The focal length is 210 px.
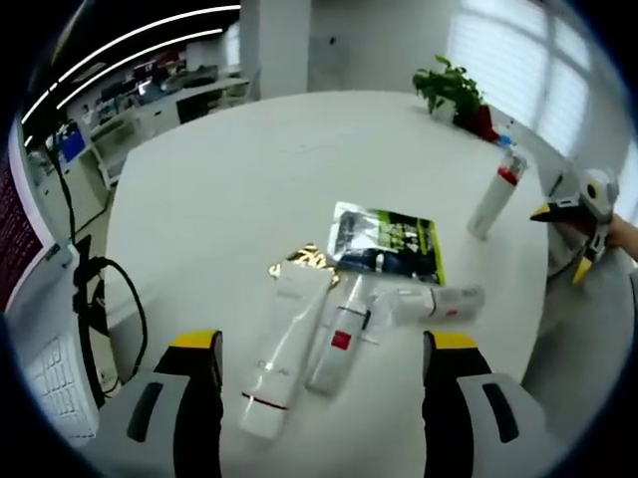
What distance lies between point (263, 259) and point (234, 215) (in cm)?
9.9

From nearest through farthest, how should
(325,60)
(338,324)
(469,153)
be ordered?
(338,324), (469,153), (325,60)

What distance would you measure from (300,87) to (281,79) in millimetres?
338

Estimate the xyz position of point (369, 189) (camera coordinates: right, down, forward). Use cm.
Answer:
(8.1, -8.6, 36.2)

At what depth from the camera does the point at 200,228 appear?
28.4cm

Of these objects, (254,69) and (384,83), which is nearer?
(254,69)

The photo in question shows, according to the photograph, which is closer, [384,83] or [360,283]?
[360,283]

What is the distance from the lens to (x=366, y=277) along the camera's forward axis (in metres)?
0.24

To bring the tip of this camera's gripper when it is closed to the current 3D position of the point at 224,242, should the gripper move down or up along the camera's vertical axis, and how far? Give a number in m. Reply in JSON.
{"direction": "up", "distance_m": 0.045}

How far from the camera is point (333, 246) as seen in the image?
0.889 feet

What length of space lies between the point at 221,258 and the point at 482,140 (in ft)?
3.86

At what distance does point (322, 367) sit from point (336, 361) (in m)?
0.01

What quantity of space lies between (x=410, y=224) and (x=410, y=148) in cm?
31.7

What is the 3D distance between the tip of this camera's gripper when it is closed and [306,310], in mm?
81

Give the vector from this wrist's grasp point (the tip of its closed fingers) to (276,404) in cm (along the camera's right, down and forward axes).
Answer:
(-3.5, 8.4, 0.4)

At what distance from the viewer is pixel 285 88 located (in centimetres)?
230.6

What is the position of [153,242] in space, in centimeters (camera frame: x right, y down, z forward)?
(-27.4, 0.7, 25.9)

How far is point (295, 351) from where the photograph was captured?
0.544 ft

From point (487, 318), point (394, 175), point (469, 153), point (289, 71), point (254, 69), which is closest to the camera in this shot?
point (487, 318)

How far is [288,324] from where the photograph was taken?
18.8cm

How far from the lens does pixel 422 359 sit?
18.0 cm

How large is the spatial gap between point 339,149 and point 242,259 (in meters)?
0.34

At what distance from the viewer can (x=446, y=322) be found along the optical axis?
0.21m

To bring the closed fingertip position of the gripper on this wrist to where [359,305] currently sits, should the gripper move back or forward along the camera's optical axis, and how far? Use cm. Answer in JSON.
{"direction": "forward", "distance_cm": 6.9}

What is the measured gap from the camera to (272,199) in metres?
0.33

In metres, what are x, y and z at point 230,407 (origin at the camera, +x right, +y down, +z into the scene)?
(-0.089, 0.163, 0.139)

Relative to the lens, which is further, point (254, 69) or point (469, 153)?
point (254, 69)
